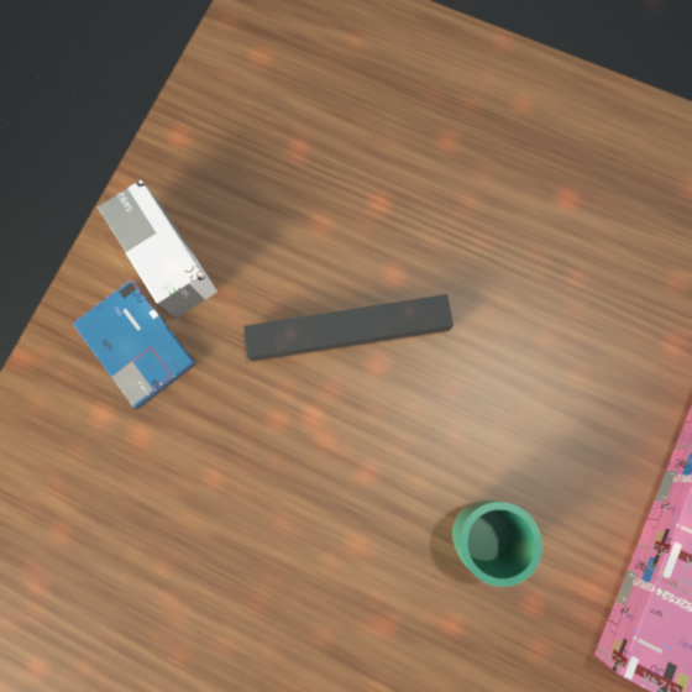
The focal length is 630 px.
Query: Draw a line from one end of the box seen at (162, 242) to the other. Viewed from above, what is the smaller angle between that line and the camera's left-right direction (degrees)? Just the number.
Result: 56
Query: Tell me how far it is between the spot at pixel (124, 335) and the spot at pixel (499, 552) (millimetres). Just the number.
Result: 278
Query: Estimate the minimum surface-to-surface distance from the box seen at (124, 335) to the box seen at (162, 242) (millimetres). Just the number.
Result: 8
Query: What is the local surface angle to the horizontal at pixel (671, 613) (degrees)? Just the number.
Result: 0
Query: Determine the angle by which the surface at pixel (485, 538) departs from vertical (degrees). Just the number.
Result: 90
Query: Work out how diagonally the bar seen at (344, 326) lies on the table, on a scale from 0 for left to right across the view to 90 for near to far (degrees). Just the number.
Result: 9
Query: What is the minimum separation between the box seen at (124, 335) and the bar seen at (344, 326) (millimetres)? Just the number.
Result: 36
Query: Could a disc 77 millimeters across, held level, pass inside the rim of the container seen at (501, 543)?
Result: No
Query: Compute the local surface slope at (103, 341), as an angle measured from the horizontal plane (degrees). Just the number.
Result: 0
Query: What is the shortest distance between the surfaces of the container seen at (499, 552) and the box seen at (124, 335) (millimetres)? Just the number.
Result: 194
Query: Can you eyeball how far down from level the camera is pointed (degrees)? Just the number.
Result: 79
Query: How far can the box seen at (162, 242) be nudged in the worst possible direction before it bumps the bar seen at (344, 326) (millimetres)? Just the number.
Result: 35
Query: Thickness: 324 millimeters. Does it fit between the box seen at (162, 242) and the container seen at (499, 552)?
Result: No
